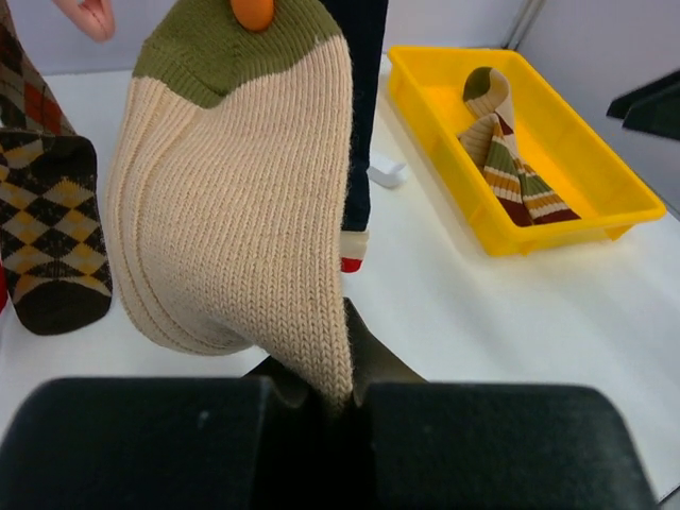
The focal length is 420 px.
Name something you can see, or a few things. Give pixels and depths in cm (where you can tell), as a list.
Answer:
- orange clip (254, 12)
- tan ribbed sock (239, 202): 9.3 cm

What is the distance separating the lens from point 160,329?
0.111 meters

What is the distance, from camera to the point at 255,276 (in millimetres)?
88

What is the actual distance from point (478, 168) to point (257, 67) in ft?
1.585

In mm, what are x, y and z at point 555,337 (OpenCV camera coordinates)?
(225, 84, 436)

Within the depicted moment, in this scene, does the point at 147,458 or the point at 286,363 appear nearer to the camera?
the point at 147,458

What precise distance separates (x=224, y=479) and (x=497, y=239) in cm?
47.3

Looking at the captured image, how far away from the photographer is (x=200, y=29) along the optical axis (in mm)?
107

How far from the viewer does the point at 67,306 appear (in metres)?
0.339

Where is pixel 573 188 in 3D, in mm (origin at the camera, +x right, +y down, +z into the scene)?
(335, -99, 597)

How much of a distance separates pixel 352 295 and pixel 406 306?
2.23 inches

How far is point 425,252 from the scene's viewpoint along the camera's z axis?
0.472m

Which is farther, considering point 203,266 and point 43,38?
point 43,38

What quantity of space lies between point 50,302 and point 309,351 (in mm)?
343

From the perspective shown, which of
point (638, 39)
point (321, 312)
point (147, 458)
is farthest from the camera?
point (638, 39)

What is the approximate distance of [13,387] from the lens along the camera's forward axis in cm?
31.2

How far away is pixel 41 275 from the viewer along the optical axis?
0.339 meters

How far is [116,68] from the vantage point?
22.26 inches
